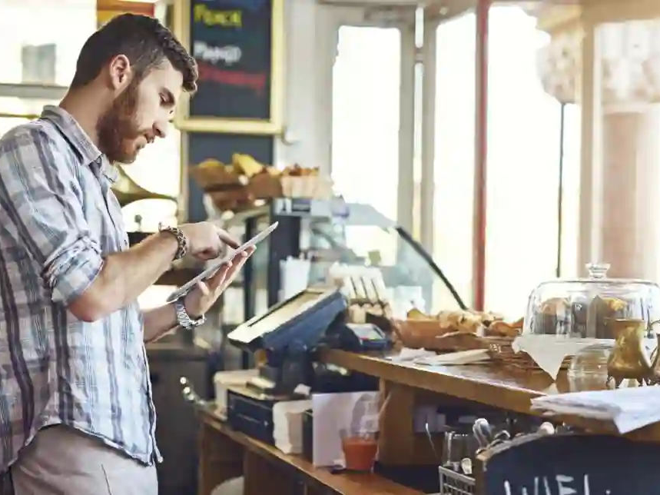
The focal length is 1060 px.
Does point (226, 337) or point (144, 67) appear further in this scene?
point (226, 337)

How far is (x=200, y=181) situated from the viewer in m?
4.39

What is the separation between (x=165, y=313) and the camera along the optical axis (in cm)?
226

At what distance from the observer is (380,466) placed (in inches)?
103

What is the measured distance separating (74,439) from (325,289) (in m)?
1.41

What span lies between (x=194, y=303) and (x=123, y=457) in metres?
0.46

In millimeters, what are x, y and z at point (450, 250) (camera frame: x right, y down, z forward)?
(634, 14, 5593)

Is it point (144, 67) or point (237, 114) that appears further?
point (237, 114)

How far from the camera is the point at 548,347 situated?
83.0 inches

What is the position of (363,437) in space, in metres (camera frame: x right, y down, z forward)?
(0.08, 0.47, 2.64)

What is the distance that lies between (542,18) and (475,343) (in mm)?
2960

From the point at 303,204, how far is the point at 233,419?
1.06 m

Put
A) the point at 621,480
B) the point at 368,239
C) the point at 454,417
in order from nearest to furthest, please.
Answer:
the point at 621,480 < the point at 454,417 < the point at 368,239

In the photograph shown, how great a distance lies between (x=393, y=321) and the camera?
9.75 feet

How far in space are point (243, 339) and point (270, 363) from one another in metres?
0.10

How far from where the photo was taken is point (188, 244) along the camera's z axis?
1.92 metres

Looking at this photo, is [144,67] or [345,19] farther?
[345,19]

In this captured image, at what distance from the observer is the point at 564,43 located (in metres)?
5.01

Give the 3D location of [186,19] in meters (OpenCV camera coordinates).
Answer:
(-0.70, -1.11, 5.17)

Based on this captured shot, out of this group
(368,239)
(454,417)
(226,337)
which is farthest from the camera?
(368,239)

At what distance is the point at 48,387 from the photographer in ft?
5.95

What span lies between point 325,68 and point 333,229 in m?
1.54

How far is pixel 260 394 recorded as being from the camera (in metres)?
3.08
